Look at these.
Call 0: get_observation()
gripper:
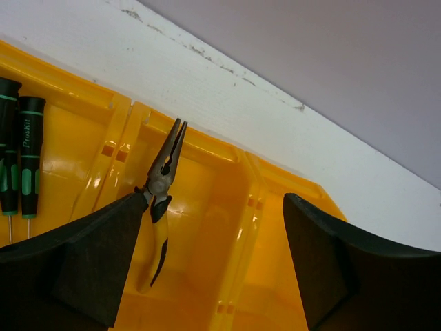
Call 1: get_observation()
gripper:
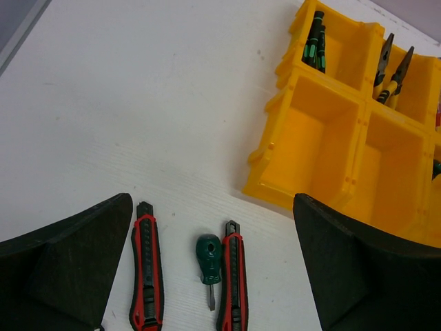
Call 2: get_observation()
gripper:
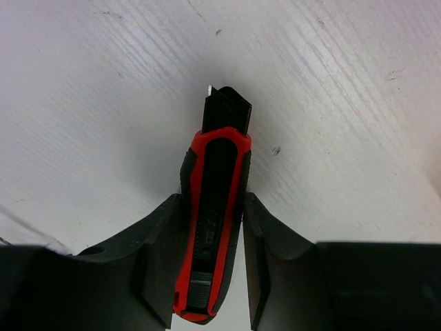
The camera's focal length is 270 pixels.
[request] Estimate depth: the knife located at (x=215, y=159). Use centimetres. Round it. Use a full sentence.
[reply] The distance from the camera to the knife located at (x=215, y=159) comes out to 12 cm.
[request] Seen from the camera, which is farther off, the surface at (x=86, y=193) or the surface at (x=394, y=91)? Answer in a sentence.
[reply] For the surface at (x=86, y=193) versus the surface at (x=394, y=91), the deeper object is the surface at (x=86, y=193).
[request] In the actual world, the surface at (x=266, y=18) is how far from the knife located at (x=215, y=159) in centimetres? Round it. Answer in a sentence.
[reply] The real-world distance between the surface at (x=266, y=18) and the knife located at (x=215, y=159) is approximately 6 cm.
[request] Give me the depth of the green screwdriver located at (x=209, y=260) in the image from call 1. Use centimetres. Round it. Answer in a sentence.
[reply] The camera sees the green screwdriver located at (x=209, y=260) in the image from call 1 at a depth of 33 cm.
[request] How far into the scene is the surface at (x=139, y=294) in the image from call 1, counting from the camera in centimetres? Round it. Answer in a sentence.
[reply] The distance from the camera to the surface at (x=139, y=294) in the image from call 1 comes out to 31 cm.
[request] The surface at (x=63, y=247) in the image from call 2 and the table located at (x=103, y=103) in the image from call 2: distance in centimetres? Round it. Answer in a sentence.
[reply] The distance separating the surface at (x=63, y=247) in the image from call 2 and the table located at (x=103, y=103) in the image from call 2 is roughly 10 cm.
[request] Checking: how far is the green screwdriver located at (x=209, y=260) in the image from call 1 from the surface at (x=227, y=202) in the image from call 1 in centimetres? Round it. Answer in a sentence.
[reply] The green screwdriver located at (x=209, y=260) in the image from call 1 and the surface at (x=227, y=202) in the image from call 1 are 8 cm apart.
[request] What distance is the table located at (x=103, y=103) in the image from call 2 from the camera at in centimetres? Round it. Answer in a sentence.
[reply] The scene depth at the table located at (x=103, y=103) in the image from call 2 is 13 cm.
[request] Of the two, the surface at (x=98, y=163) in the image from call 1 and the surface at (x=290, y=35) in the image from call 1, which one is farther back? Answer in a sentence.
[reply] Comparing the surface at (x=290, y=35) in the image from call 1 and the surface at (x=98, y=163) in the image from call 1, the more distant object is the surface at (x=290, y=35) in the image from call 1.
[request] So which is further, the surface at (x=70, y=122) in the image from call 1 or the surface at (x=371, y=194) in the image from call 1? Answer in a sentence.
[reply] Ranking the surface at (x=70, y=122) in the image from call 1 and the surface at (x=371, y=194) in the image from call 1 by depth, the farther comes out as the surface at (x=371, y=194) in the image from call 1.
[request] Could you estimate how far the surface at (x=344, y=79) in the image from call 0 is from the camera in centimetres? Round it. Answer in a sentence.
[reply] The estimated depth of the surface at (x=344, y=79) in the image from call 0 from the camera is 30 cm.
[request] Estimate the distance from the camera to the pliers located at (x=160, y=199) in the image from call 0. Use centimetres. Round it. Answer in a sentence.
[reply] Along the camera's viewing axis, the pliers located at (x=160, y=199) in the image from call 0 is 23 cm out.
